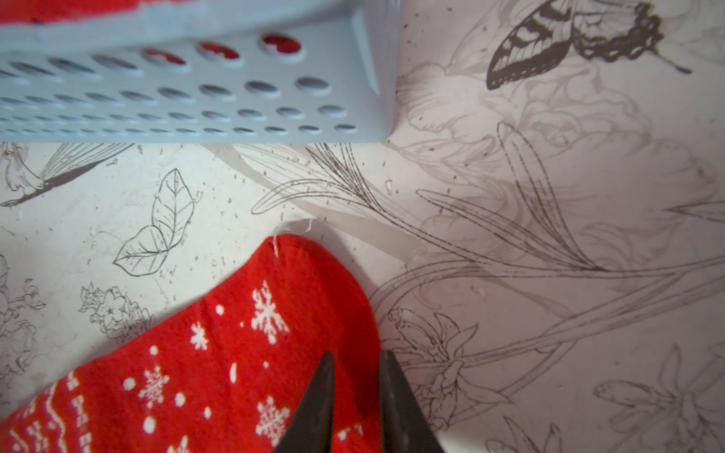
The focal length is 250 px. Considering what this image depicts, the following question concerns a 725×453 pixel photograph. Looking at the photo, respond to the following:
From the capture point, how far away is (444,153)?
0.11 meters

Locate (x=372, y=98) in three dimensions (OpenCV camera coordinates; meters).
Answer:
(0.005, -0.033, 0.073)

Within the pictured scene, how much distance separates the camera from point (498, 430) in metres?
0.10

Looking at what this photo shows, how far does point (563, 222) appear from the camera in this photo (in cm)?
9.7

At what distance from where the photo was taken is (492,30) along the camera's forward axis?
4.28 inches

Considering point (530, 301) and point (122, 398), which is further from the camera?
point (122, 398)

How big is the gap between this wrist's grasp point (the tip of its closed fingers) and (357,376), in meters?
0.009

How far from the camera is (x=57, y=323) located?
0.521 feet

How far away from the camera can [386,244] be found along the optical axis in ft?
0.37

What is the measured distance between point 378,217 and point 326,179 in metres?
0.03

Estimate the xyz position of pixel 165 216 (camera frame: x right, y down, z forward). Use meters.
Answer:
(-0.108, -0.003, 0.144)

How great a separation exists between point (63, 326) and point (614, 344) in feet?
0.92

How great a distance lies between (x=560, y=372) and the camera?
0.09 meters

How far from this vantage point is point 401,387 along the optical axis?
7.5 centimetres

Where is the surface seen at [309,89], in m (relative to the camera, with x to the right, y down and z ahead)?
(-0.013, -0.034, 0.070)

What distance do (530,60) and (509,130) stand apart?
1.09 inches

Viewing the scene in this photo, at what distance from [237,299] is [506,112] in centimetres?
14.0

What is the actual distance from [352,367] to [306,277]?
3.8cm

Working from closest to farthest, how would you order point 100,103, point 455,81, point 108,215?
point 100,103 → point 455,81 → point 108,215

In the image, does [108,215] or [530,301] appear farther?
[108,215]

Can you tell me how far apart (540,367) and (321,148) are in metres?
0.12

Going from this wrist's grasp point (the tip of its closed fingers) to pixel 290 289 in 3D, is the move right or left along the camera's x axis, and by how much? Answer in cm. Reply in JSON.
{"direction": "left", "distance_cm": 2.7}

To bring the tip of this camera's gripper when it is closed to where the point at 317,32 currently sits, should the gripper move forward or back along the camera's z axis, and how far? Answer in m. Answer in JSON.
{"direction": "back", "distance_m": 0.048}

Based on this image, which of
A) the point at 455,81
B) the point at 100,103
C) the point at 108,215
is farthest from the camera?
the point at 108,215

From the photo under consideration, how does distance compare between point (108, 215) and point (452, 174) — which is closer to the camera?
point (452, 174)

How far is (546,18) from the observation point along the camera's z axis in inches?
4.09

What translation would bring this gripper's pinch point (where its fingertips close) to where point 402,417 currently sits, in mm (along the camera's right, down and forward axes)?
(11, -4, -30)
